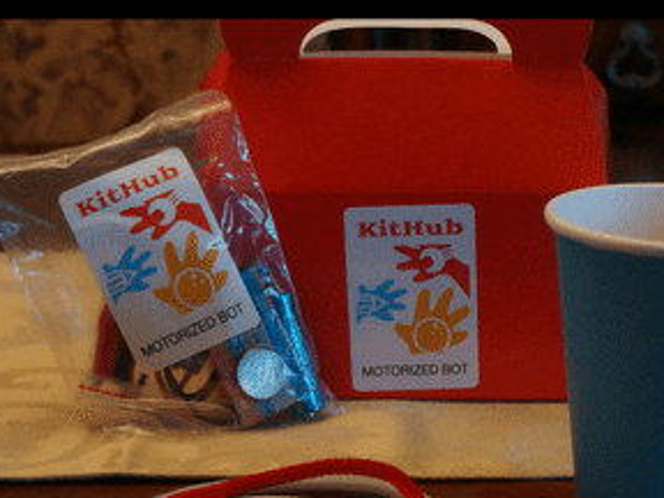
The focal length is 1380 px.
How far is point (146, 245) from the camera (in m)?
0.50
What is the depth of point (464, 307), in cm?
53.8
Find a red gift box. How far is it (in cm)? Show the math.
Position in the image: (423, 197)
Opposite edges: (344, 26), (510, 400)
Size in pixels = √((510 − 344)² + (400 − 26)²) = 409 px
True size ≈ 15.9 cm
Depth = focal length × true size / size in pixels = 1380 × 15.9 / 409 = 53.6 cm
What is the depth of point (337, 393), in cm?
54.1
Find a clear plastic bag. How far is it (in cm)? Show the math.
Position in the image: (157, 270)
Opposite edges: (61, 151), (277, 418)
Size in pixels = √((277 − 61)² + (418 − 151)²) = 343 px
True size ≈ 12.7 cm
Depth = focal length × true size / size in pixels = 1380 × 12.7 / 343 = 51.1 cm
